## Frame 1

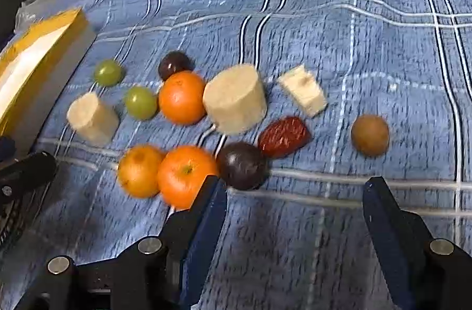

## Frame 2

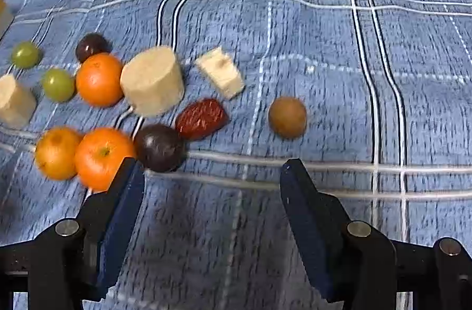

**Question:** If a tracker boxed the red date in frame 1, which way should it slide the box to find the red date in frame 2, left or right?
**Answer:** left

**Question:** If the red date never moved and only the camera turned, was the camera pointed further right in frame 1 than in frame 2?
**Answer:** no

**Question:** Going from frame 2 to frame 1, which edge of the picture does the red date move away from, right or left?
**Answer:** left

